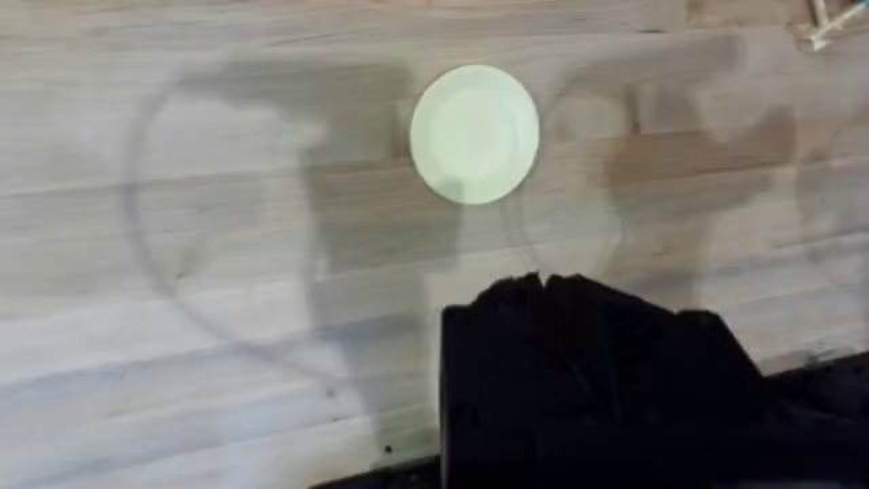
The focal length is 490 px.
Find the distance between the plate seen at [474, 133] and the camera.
approx. 42.2 cm

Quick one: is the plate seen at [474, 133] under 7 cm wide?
no

